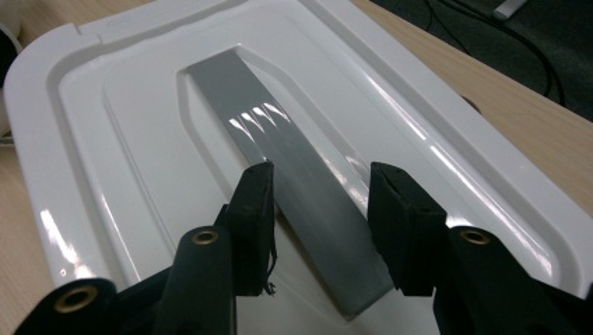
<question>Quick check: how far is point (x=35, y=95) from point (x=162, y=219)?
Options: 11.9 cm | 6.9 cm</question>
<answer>11.9 cm</answer>
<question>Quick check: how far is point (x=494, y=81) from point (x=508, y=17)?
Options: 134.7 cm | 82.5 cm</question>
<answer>134.7 cm</answer>
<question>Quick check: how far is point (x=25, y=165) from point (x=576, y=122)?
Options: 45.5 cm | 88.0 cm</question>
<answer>45.5 cm</answer>
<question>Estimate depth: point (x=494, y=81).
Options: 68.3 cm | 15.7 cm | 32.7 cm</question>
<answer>32.7 cm</answer>
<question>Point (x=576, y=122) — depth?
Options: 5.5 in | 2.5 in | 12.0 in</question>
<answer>12.0 in</answer>
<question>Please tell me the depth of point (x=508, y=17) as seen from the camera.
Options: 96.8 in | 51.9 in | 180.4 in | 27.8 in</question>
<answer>51.9 in</answer>
